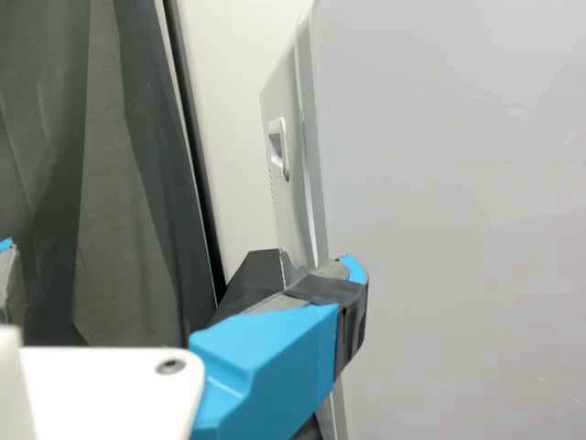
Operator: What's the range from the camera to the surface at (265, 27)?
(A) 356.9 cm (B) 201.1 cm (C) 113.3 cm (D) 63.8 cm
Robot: (D) 63.8 cm
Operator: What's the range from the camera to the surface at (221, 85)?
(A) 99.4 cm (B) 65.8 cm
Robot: (B) 65.8 cm
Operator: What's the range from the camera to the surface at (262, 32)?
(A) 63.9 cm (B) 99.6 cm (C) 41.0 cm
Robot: (A) 63.9 cm
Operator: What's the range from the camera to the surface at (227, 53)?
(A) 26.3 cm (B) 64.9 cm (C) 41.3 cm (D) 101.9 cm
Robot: (B) 64.9 cm
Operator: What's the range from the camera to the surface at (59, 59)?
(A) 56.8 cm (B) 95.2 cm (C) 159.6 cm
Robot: (A) 56.8 cm
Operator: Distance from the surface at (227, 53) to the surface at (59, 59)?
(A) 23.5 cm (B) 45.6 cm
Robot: (A) 23.5 cm
